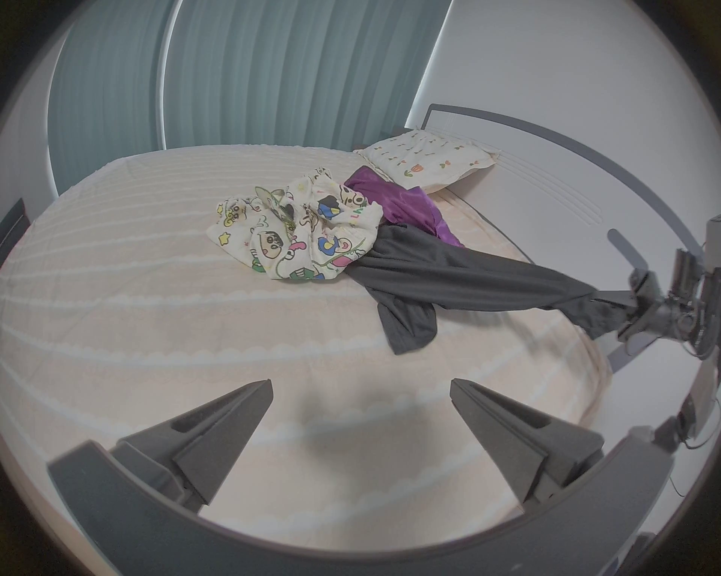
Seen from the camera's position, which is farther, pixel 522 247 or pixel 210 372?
pixel 522 247

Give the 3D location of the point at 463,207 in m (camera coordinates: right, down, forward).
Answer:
(0.436, -0.339, 0.726)

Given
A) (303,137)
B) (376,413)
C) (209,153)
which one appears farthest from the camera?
(303,137)

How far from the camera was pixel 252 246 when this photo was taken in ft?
0.812

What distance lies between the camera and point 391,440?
0.500 ft

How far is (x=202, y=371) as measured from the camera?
0.489 feet

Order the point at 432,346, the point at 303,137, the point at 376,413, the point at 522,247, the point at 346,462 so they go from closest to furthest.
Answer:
the point at 346,462 → the point at 376,413 → the point at 432,346 → the point at 522,247 → the point at 303,137

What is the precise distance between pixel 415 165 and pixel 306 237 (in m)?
0.672

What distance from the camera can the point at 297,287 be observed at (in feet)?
0.828

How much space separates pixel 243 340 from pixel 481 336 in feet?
1.071

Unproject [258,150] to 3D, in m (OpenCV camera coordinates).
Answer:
(-0.479, -0.651, 0.740)

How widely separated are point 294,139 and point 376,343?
4.963ft

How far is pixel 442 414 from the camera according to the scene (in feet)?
0.584

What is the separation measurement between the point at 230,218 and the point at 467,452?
0.451 meters

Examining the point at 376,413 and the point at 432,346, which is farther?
the point at 432,346

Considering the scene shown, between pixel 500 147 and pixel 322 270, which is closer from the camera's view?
pixel 322 270

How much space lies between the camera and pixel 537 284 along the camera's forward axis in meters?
0.194

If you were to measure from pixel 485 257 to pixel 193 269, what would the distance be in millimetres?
408

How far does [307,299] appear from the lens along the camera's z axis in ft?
0.796

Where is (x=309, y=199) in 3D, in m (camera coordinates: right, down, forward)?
(-0.076, -0.135, 0.277)

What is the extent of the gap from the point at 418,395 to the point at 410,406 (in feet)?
0.052

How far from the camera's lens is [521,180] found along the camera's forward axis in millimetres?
518

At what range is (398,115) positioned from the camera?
1.180 meters
